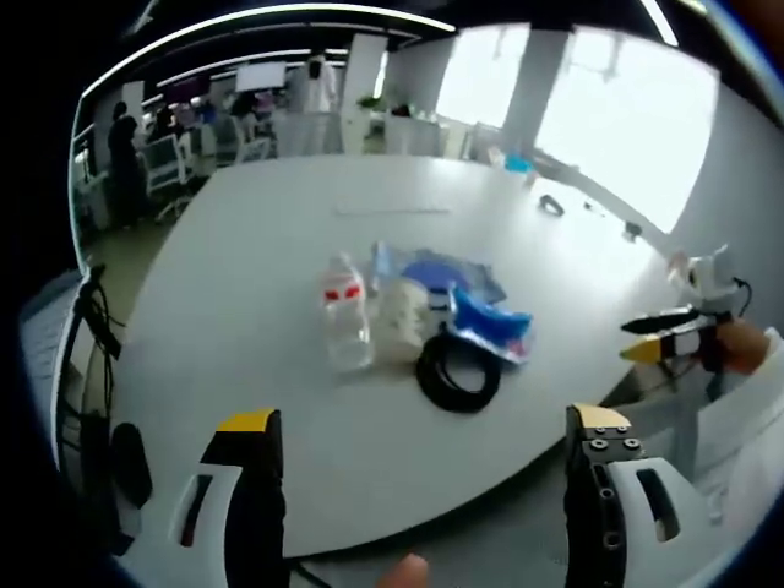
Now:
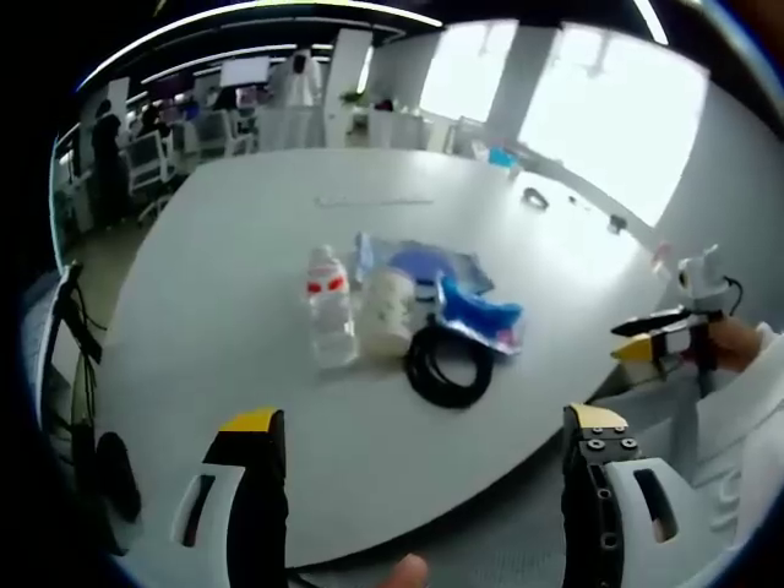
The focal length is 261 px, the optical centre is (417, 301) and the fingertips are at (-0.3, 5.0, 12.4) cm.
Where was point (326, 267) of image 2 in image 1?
[343, 276]
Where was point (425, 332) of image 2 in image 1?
[437, 340]
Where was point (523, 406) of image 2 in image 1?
[529, 412]
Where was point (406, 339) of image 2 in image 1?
[417, 347]
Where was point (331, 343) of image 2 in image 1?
[346, 349]
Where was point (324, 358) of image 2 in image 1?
[338, 362]
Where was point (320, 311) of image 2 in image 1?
[336, 318]
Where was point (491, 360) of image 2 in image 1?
[500, 368]
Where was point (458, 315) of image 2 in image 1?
[469, 324]
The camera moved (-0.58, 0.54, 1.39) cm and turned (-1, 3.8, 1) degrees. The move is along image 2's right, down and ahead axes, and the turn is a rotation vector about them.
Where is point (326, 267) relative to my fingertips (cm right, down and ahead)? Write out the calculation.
Same point in image 1: (343, 276)
Lens distortion: small
Corrected for the turn = (343, 276) rotated by (1, -3.8, -1) degrees = (323, 272)
Shift in y = 272 - 267 = 5 px, too small to triangulate
Depth ~ 29.8 cm
Right of the camera ~ -10.9 cm
Down from the camera ~ -4.1 cm
Offset = (right, down, depth) - fingertips = (-10.9, -4.1, 29.8) - (-0.3, 5.0, 12.4) = (-10.6, -9.1, 17.4) cm
Would the fingertips close on that exact spot? no
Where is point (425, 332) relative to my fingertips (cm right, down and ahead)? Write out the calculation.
Same point in image 1: (437, 340)
Lens distortion: small
Corrected for the turn = (437, 340) rotated by (1, -3.8, -1) degrees = (420, 335)
Shift in x = 420 - 425 = -5 px, too small to triangulate
Depth ~ 31.8 cm
Right of the camera = (x - centre x) * depth / focal length = (425 - 417) * 31.8 / 261 = 1.0 cm
Down from the camera = (y - centre y) * depth / focal length = (332 - 301) * 31.8 / 261 = 3.8 cm
Offset = (right, down, depth) - fingertips = (1.0, 3.8, 31.8) - (-0.3, 5.0, 12.4) = (1.3, -1.2, 19.4) cm
Would the fingertips close on that exact spot? no
